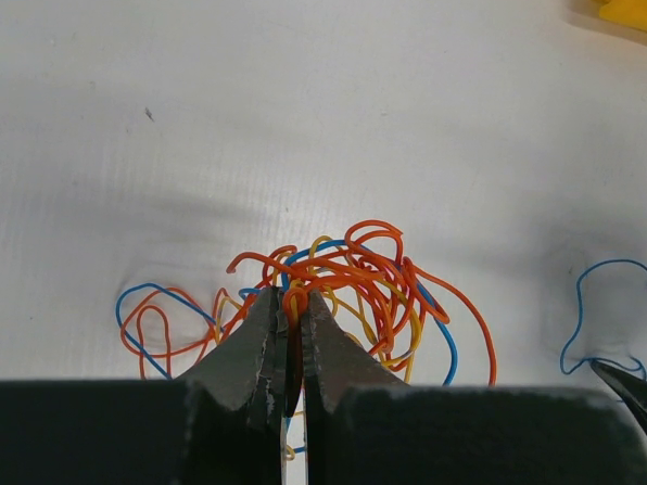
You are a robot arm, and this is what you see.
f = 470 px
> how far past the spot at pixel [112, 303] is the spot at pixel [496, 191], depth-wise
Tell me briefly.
8.1 cm farther.
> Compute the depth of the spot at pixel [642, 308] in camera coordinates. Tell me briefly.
It's 38.6 cm away.
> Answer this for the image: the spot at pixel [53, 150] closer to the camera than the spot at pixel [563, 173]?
yes
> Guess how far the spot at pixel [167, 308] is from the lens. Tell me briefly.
The depth is 25.6 cm.
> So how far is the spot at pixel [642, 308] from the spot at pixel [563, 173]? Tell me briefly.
I'd say 13.5 cm.
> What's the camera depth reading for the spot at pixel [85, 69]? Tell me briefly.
23.0 cm, roughly.
